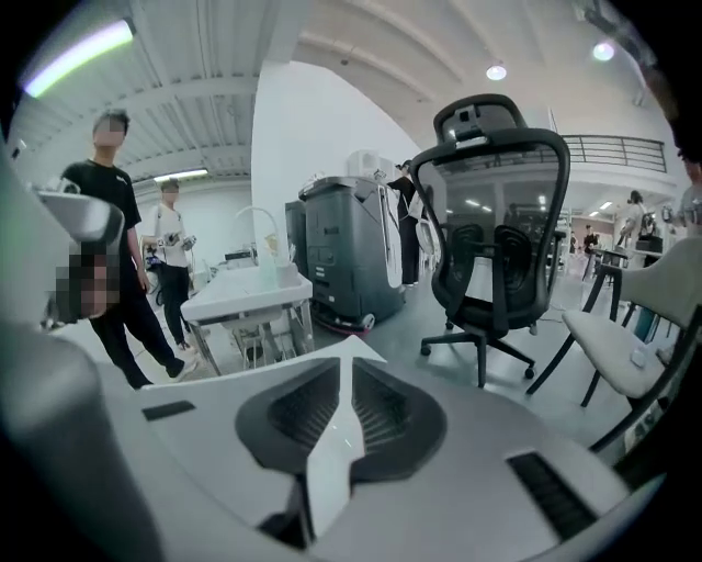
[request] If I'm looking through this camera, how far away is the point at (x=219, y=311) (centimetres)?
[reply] The depth at the point at (x=219, y=311) is 45.5 centimeters.
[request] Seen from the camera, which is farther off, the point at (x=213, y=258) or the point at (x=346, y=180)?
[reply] Out of the point at (x=213, y=258) and the point at (x=346, y=180), the one further from the camera is the point at (x=213, y=258).
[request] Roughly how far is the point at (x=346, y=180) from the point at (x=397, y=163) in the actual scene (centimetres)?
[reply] The estimated distance from the point at (x=397, y=163) to the point at (x=346, y=180) is 230.0 centimeters.
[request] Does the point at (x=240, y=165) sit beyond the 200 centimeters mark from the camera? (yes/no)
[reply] Yes.
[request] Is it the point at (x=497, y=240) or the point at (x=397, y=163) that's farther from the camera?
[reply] Measured from the camera, the farther of the point at (x=497, y=240) and the point at (x=397, y=163) is the point at (x=397, y=163).
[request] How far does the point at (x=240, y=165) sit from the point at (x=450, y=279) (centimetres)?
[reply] The straight-line distance between the point at (x=450, y=279) and the point at (x=240, y=165) is 438.1 centimeters.
